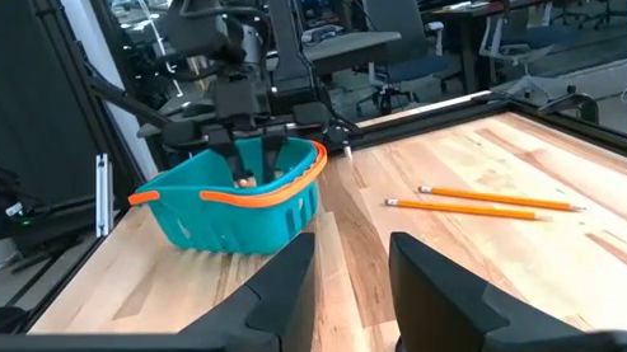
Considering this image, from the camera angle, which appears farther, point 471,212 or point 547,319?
point 471,212

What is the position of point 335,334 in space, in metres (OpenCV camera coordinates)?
(0.018, 0.134, 0.345)

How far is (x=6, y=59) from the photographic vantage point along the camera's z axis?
208.6 cm

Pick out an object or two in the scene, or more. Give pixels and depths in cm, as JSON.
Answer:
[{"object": "basket", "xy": [237, 197], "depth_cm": 43.5}]

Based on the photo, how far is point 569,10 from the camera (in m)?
3.38

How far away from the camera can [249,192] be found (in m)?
0.44

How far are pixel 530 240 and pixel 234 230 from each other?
1.033 feet

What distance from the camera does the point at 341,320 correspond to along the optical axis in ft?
1.18

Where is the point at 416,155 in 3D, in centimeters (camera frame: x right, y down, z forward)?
(17.1, -3.4, 68.4)

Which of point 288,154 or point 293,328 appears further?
point 288,154

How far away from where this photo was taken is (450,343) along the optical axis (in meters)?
0.07

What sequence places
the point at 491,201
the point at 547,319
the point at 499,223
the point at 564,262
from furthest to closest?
1. the point at 491,201
2. the point at 499,223
3. the point at 564,262
4. the point at 547,319

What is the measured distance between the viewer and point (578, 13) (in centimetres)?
339.0

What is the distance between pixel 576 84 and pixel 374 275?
12.318 ft

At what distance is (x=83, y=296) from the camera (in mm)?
506

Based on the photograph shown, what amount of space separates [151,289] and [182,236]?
7.1 cm

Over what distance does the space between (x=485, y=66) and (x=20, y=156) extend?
3201mm

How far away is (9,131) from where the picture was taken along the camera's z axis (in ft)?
6.45
